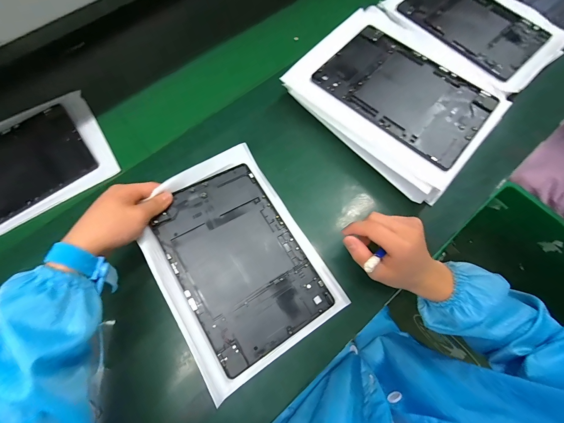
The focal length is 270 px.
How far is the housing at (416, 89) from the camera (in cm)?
40.0
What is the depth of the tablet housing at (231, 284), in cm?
35.3
